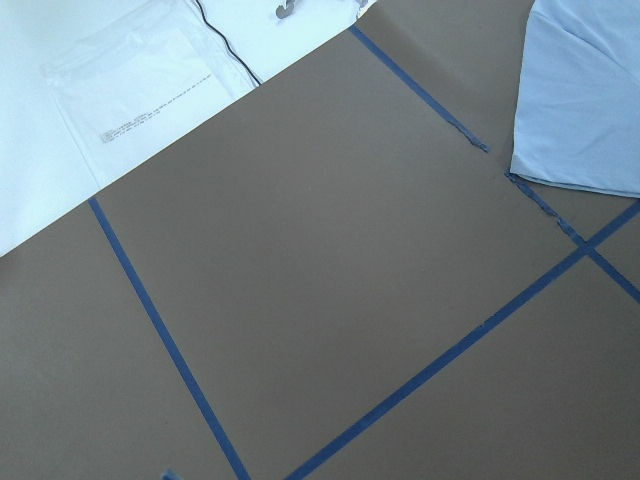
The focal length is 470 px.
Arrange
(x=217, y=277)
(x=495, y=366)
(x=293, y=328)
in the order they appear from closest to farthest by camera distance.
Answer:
(x=495, y=366), (x=293, y=328), (x=217, y=277)

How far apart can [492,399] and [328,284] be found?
191 mm

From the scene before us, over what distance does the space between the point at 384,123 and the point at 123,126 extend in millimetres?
446

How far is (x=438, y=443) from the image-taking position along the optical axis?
42.1 cm

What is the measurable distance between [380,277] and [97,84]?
0.62 meters

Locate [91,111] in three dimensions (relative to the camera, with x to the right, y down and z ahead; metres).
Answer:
(-0.383, -0.220, 0.777)

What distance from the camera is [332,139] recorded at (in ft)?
1.83

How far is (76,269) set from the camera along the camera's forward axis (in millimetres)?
540

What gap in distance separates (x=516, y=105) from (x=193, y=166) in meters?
0.39

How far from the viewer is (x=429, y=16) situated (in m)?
0.61

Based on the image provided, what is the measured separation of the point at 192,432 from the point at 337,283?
205 millimetres

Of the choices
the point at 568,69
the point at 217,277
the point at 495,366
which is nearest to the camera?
the point at 495,366

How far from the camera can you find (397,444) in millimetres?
426

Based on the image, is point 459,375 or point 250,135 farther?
point 250,135

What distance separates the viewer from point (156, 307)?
509 millimetres

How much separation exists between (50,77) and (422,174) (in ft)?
2.28

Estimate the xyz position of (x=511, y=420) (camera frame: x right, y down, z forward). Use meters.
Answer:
(0.173, 0.161, 0.420)

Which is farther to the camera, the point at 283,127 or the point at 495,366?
the point at 283,127

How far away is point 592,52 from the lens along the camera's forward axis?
1.811ft

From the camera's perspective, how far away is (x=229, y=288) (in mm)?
506

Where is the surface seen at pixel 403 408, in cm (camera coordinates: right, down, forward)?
(7.8, 15.5, 43.6)

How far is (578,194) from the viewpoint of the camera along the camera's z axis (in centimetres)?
49.0

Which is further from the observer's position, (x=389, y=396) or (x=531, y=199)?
(x=531, y=199)
